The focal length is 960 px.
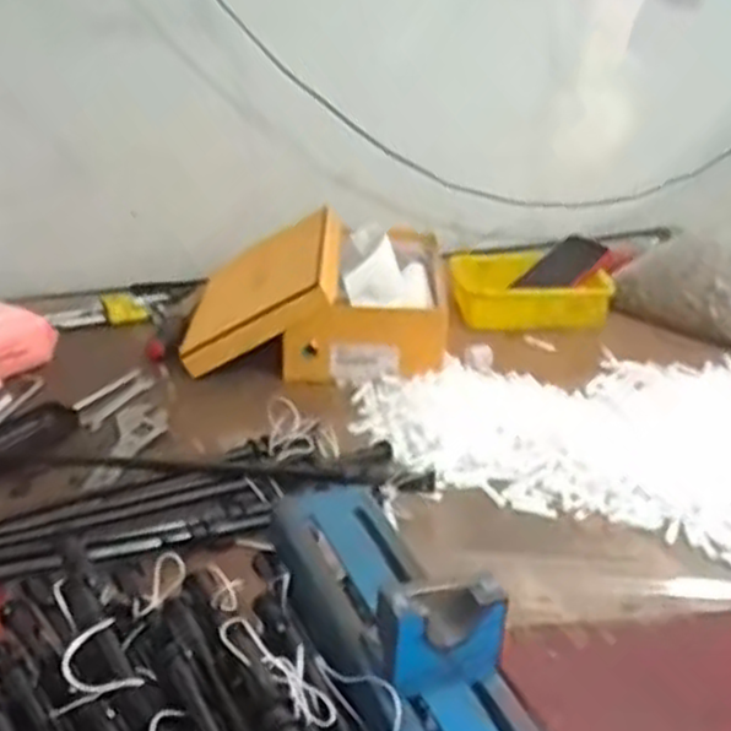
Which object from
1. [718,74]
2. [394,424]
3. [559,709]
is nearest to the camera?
[559,709]

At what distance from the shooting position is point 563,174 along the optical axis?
206.9 centimetres

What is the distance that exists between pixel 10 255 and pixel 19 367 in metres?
0.546

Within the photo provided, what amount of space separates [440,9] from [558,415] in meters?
0.900

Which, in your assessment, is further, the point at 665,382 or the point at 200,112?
the point at 200,112

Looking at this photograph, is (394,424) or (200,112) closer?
(394,424)

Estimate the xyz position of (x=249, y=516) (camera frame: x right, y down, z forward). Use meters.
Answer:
(-0.104, 0.136, 0.860)

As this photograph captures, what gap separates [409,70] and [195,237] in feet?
1.599

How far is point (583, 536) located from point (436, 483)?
0.479 ft

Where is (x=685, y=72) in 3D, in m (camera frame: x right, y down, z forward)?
(0.652, -0.596, 2.006)

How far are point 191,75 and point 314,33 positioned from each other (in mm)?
209

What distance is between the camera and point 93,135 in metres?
1.579

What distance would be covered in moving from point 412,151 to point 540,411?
3.063 ft

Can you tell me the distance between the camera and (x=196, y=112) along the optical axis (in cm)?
162.5

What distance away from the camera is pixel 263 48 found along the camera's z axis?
1558 mm

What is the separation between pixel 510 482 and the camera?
3.108ft

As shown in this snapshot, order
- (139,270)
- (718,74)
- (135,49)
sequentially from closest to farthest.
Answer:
(135,49), (139,270), (718,74)

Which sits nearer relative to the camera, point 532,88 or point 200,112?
point 200,112

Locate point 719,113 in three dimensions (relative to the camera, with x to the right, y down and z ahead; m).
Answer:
(0.739, -0.525, 2.051)

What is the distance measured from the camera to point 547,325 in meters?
1.311

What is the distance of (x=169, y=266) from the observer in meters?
1.785

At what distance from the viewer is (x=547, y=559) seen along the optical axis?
84.3cm

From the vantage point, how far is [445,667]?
553 mm
